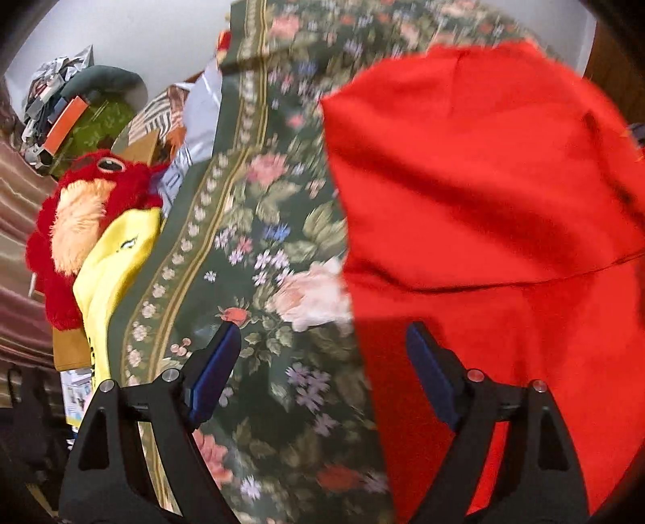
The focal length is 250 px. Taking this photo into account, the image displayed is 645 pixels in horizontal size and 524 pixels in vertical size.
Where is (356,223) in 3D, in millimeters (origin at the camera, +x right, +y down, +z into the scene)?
(24, -25, 172)

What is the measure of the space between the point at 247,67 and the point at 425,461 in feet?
1.387

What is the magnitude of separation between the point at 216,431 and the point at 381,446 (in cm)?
9.7

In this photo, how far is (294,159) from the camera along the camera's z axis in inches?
9.82

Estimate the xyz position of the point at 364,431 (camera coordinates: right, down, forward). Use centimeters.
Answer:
(2.3, 9.3, 11.0)

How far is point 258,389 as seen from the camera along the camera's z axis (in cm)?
12.8

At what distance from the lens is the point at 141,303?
0.144 metres

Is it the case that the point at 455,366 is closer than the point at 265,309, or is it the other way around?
the point at 455,366

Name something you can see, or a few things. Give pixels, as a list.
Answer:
- red plush toy (77, 226)

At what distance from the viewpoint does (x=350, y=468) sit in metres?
0.098

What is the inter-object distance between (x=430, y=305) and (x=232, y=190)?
205 millimetres

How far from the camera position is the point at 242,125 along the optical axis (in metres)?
0.258

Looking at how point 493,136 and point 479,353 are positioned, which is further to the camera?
point 493,136

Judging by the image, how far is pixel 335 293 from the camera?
0.162m

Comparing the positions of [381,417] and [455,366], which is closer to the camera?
[455,366]

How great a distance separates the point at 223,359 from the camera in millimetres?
89

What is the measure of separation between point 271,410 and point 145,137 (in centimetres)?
63.8

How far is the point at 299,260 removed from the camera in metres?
0.183
